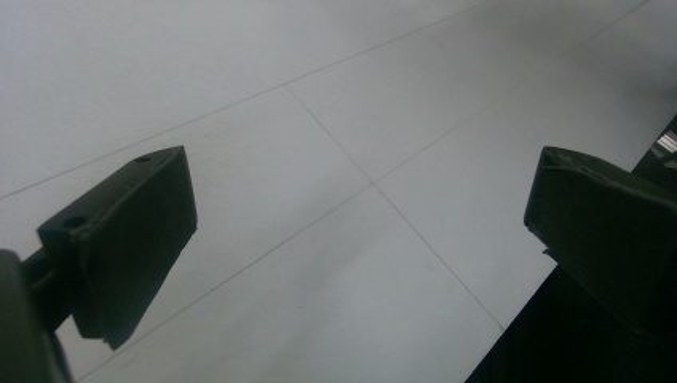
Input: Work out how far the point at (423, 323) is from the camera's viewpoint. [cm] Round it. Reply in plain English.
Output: It's roughly 18 cm from the lens.
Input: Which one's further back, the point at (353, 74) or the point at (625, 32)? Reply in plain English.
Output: The point at (625, 32) is the more distant one.
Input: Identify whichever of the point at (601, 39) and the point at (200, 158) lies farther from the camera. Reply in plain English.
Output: The point at (601, 39) is farther.
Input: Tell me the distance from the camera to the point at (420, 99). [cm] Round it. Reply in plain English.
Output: About 26 cm.
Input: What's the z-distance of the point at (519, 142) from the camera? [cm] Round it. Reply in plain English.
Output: Somewhere near 26 cm.
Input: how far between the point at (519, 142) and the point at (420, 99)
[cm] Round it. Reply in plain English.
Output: Close to 8 cm.
